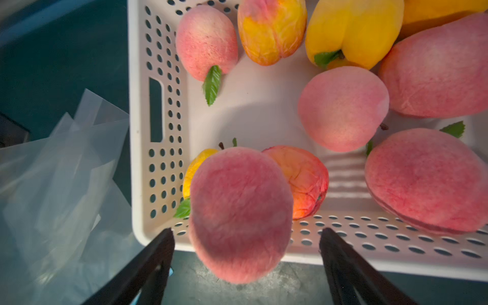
gripper pushed 10 cm where it points... still short of the basket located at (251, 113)? Answer yes or no.
Yes.

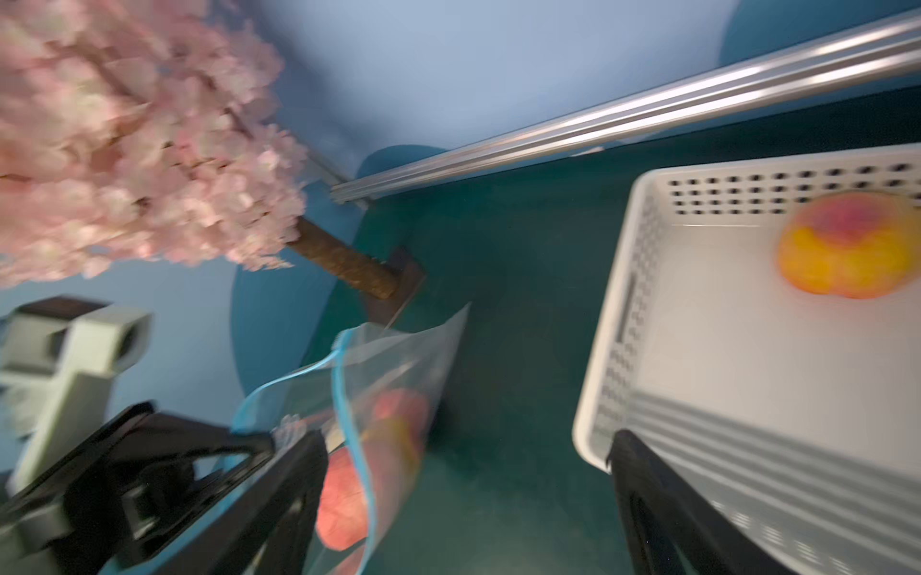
gripper pushed 30 cm where it points... still short of the white basket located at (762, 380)? Answer yes or no.
No.

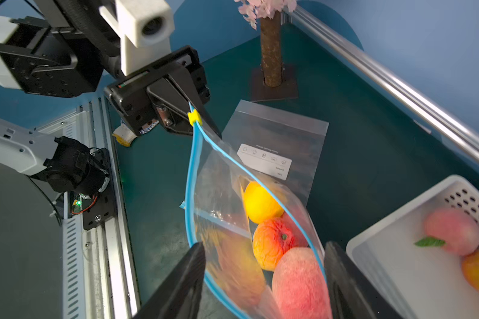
gripper pushed 40 cm where it points... still short of the peach located at (452, 229)? Answer yes or no.
No.

